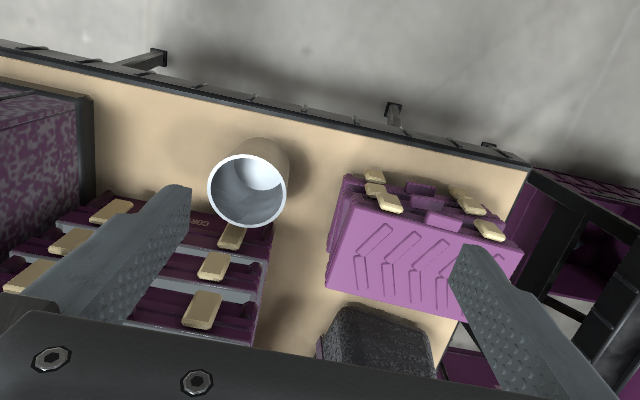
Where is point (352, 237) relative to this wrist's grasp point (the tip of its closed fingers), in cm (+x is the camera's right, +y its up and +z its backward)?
(3.3, -2.6, -24.9)

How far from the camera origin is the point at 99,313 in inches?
3.40

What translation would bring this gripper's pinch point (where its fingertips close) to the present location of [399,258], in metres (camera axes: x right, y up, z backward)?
(0.086, -0.050, -0.259)

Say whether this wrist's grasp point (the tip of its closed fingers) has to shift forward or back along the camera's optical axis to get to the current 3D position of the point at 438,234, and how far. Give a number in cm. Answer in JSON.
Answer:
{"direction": "forward", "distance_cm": 24.7}

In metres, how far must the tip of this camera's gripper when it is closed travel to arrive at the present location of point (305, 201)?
0.38

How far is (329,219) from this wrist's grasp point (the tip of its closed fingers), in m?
0.39

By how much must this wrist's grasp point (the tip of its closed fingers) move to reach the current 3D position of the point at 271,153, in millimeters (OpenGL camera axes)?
(-60, 70, -286)

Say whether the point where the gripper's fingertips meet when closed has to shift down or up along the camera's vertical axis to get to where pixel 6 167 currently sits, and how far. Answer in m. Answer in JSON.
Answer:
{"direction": "up", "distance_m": 0.047}

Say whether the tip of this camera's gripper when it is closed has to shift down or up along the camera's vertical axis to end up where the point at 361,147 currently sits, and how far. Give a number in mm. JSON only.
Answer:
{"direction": "up", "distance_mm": 86}

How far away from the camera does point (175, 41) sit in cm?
116.8

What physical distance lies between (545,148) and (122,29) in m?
1.46

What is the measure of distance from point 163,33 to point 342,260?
42.66 inches

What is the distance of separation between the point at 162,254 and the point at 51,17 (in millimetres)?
1415

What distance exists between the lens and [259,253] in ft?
1.50

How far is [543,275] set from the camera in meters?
0.97

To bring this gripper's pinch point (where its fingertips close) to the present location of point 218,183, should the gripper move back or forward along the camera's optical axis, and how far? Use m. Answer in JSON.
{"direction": "forward", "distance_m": 0.291}

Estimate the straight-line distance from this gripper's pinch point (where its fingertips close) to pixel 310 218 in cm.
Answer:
39.0

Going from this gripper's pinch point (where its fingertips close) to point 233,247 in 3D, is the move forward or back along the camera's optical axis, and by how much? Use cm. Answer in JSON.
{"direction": "forward", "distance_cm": 28.7}

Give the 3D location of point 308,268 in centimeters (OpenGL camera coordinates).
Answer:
(-1.8, -10.7, -57.6)

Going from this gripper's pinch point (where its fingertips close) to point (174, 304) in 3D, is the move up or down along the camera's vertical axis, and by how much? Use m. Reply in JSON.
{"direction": "down", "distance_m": 0.087}
